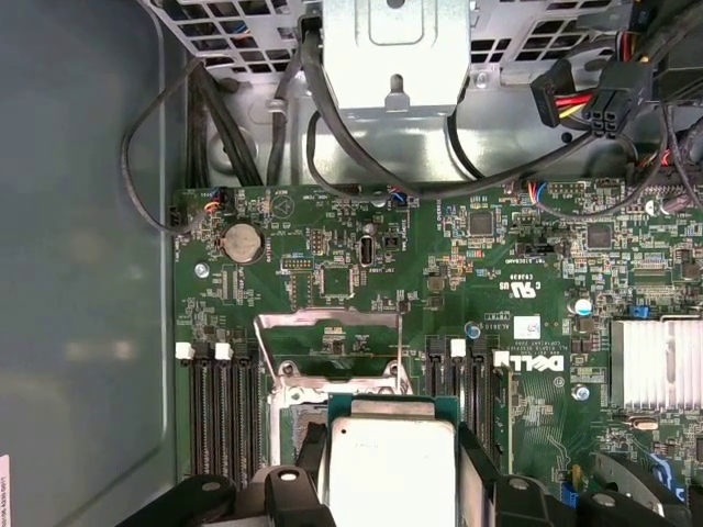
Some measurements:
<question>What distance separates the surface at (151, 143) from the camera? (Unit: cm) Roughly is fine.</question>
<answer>22 cm</answer>
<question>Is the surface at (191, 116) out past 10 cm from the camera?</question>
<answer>yes</answer>
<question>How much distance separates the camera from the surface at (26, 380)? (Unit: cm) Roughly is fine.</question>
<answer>14 cm</answer>
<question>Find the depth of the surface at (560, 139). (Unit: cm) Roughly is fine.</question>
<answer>23 cm</answer>
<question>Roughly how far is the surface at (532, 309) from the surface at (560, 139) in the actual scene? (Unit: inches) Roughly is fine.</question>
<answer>4 in</answer>
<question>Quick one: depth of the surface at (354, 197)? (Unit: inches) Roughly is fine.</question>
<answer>9 in</answer>
